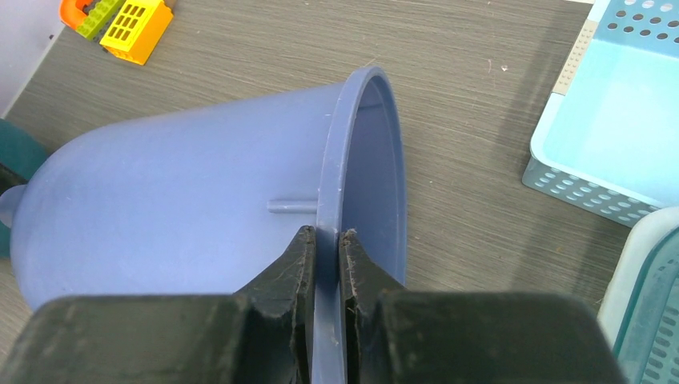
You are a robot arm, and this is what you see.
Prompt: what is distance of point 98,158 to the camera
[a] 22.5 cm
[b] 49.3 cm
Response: a

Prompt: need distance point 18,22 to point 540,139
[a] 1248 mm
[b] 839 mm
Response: b

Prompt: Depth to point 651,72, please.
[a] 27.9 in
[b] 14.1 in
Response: b

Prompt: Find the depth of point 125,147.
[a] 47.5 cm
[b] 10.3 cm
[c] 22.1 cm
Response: c

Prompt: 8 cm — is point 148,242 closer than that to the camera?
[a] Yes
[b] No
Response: b

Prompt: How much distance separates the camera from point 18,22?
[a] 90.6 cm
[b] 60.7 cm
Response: b

